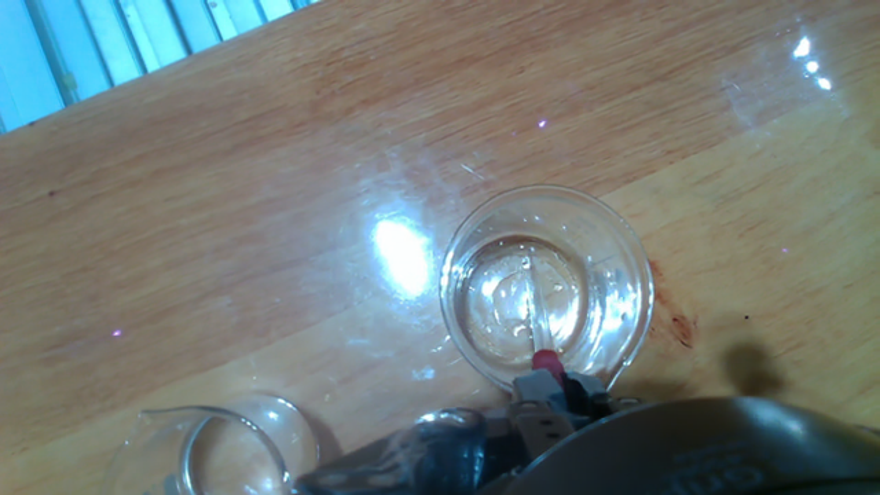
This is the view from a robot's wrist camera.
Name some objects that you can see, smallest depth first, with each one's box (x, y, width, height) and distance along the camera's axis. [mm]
clear glass beaker: [102, 395, 217, 100], 320 mm
clear glass beaker: [440, 186, 213, 203], 333 mm

